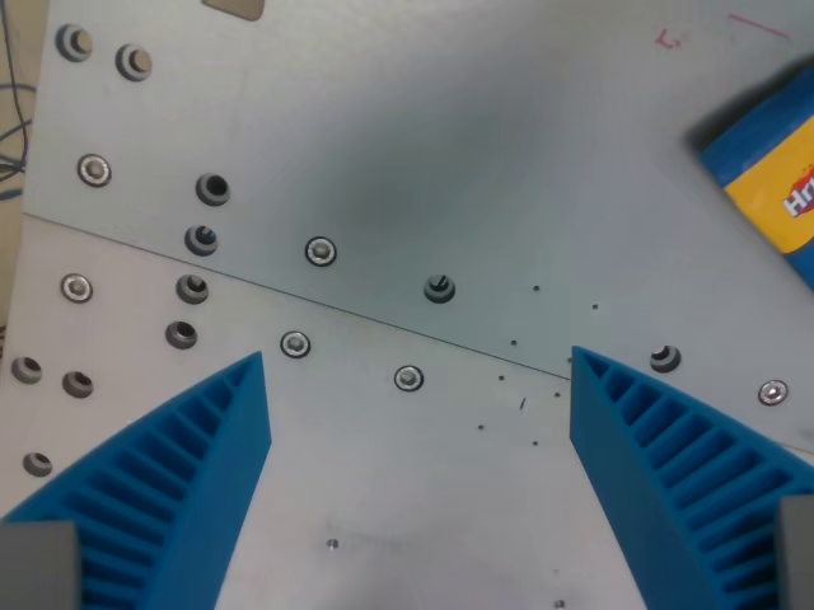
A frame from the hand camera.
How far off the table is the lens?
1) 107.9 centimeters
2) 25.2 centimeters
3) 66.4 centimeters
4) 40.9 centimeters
4)
